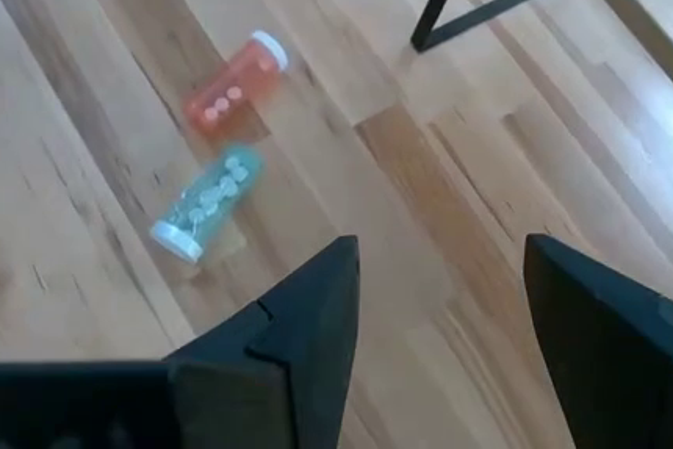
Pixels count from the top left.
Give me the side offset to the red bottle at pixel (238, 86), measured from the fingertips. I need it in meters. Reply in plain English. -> 0.109 m to the left or so.
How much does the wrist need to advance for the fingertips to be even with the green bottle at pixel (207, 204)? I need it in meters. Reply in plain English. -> I'd say 0.140 m.
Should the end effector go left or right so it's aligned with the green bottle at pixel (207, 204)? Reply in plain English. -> Left, no doubt.
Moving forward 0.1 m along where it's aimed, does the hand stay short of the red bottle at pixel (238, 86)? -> yep
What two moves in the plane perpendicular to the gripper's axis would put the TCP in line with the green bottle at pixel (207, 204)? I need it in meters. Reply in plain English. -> You'd move 0.111 m to the left and 0.051 m down.
